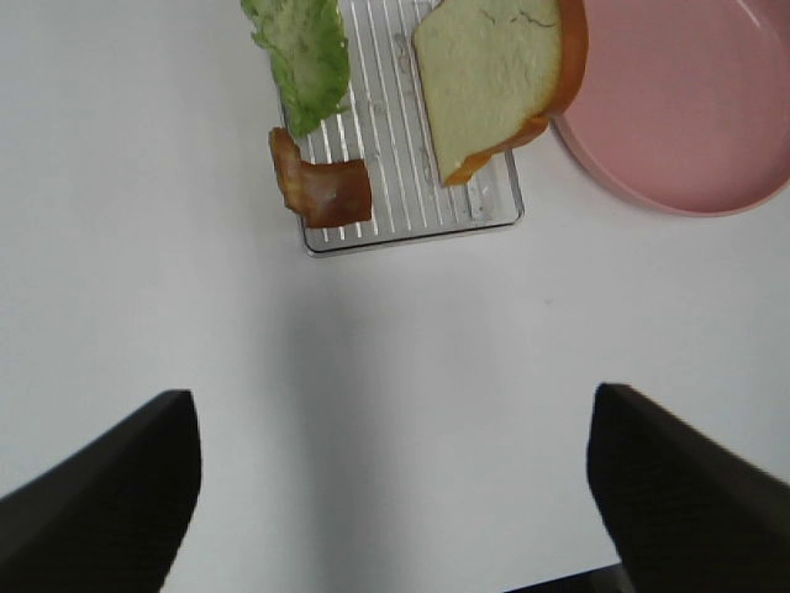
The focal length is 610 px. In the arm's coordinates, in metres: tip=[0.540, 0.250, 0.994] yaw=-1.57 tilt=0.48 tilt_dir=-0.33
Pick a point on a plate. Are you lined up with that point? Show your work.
Plate: pixel (675, 120)
Spot straight below the gripper: (311, 357)
Gap right in the picture ≈ 0.254 m
Gap up in the picture ≈ 0.170 m
Picture right, in the arm's axes = (cos(yaw), sin(yaw)) = (cos(-1.57), sin(-1.57)) = (0.001, -1.000)
Picture up, in the arm's axes = (-sin(yaw), cos(yaw)) = (1.000, 0.001)
Move = gap right × picture right + gap up × picture up = 0.254 × (0.001, -1.000) + 0.170 × (1.000, 0.001) = (0.170, -0.254) m
Target = tip + move = (0.540, 0.250) + (0.170, -0.254) = (0.710, -0.004) m
Distance to move = √(0.170² + (-0.254)²) = 0.306 m
Lined up (within 0.02 m)? 0.306 ≥ 0.02, so no
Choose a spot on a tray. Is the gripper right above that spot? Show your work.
Tray: pixel (383, 129)
Spot straight below the gripper: (311, 357)
Gap right in the picture ≈ 0.043 m
Gap up in the picture ≈ 0.150 m
Picture right, in the arm's axes = (cos(yaw), sin(yaw)) = (cos(-1.57), sin(-1.57)) = (0.001, -1.000)
Picture up, in the arm's axes = (-sin(yaw), cos(yaw)) = (1.000, 0.001)
Move = gap right × picture right + gap up × picture up = 0.043 × (0.001, -1.000) + 0.150 × (1.000, 0.001) = (0.150, -0.043) m
Target = tip + move = (0.540, 0.250) + (0.150, -0.043) = (0.690, 0.207) m
Distance to move = √(0.150² + (-0.043)²) = 0.156 m
Lined up (within 0.02 m)? 0.156 ≥ 0.02, so no
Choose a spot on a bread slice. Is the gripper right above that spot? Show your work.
Bread slice: pixel (500, 61)
Spot straight below the gripper: (311, 357)
Gap right in the picture ≈ 0.091 m
Gap up in the picture ≈ 0.163 m
Picture right, in the arm's axes = (cos(yaw), sin(yaw)) = (cos(-1.57), sin(-1.57)) = (0.001, -1.000)
Picture up, in the arm's axes = (-sin(yaw), cos(yaw)) = (1.000, 0.001)
Move = gap right × picture right + gap up × picture up = 0.091 × (0.001, -1.000) + 0.163 × (1.000, 0.001) = (0.163, -0.091) m
Target = tip + move = (0.540, 0.250) + (0.163, -0.091) = (0.703, 0.159) m
Distance to move = √(0.163² + (-0.091)²) = 0.187 m
Lined up (within 0.02 m)? 0.187 ≥ 0.02, so no
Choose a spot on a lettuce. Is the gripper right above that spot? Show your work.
Lettuce: pixel (300, 31)
Spot straight below the gripper: (311, 357)
Gap right in the picture ≈ -0.014 m
Gap up in the picture ≈ 0.199 m
Picture right, in the arm's axes = (cos(yaw), sin(yaw)) = (cos(-1.57), sin(-1.57)) = (0.001, -1.000)
Picture up, in the arm's axes = (-sin(yaw), cos(yaw)) = (1.000, 0.001)
Move = gap right × picture right + gap up × picture up = -0.014 × (0.001, -1.000) + 0.199 × (1.000, 0.001) = (0.199, 0.014) m
Target = tip + move = (0.540, 0.250) + (0.199, 0.014) = (0.739, 0.264) m
Distance to move = √(0.199² + 0.014²) = 0.199 m
Lined up (within 0.02 m)? 0.199 ≥ 0.02, so no
